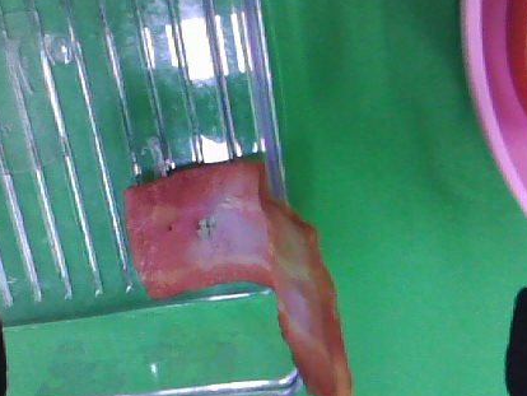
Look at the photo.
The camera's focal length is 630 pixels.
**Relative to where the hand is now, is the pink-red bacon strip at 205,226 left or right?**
Left.

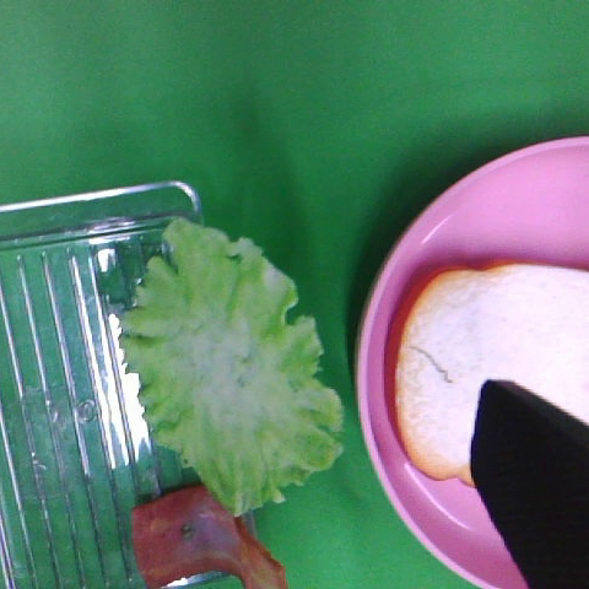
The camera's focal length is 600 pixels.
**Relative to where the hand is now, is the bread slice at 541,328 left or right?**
Right.

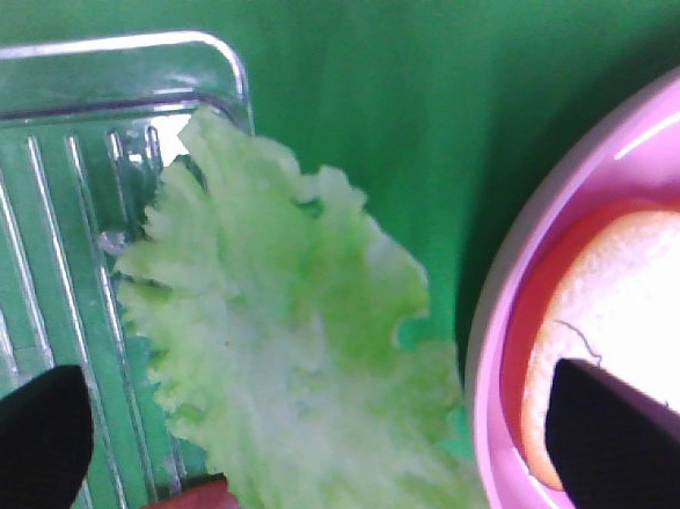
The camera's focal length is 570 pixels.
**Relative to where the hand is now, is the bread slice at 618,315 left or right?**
Right.

